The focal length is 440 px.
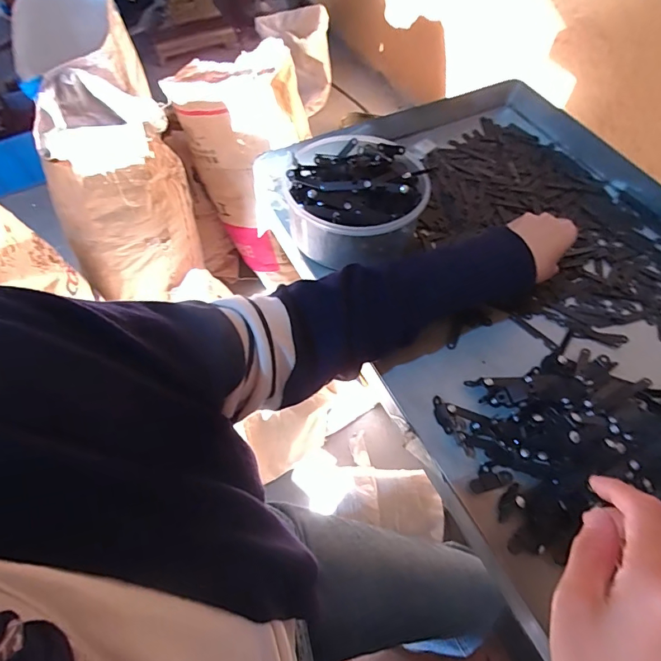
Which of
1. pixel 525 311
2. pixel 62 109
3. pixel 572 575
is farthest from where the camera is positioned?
pixel 62 109

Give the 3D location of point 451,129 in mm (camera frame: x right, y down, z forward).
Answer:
(170, -283, 612)

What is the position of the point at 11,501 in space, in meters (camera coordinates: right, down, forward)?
(-0.115, 0.062, 0.158)

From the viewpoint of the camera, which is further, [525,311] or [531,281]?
[525,311]

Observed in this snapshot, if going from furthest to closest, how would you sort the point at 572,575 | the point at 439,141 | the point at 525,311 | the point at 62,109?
the point at 62,109 > the point at 439,141 > the point at 525,311 > the point at 572,575

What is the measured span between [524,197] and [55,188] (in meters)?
1.008

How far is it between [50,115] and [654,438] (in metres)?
1.371

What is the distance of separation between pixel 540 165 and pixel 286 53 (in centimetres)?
86.2

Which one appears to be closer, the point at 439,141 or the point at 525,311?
the point at 525,311

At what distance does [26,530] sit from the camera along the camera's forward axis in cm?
16.1

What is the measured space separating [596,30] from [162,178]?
4.137 ft

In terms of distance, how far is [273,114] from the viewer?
1185mm

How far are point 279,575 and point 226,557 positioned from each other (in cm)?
6.3

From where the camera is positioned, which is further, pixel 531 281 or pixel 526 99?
pixel 526 99

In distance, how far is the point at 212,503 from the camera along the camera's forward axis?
24.4 centimetres

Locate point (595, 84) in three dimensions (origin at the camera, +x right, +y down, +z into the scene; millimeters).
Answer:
(774, -718, 1270)

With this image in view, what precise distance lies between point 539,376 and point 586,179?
0.315m

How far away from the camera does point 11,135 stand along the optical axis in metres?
1.585

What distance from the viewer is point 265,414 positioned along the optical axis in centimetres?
108.5

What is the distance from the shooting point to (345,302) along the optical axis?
358mm

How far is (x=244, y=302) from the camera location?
1.037ft

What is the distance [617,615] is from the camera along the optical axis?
0.187 m

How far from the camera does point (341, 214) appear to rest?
0.431 m
